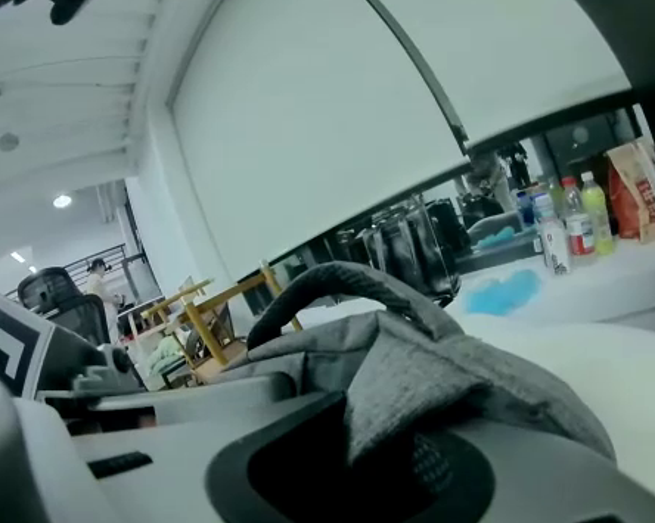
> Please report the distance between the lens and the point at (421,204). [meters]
It's about 0.616 m away.
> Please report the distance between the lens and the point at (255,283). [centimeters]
62.2 cm, roughly.
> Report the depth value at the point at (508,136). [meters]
Roughly 0.472 m from the viewpoint.
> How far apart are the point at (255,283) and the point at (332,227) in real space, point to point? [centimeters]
My estimate is 43.0 cm.
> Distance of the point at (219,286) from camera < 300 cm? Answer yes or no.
Yes
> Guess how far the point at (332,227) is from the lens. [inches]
Depth: 36.6 in.
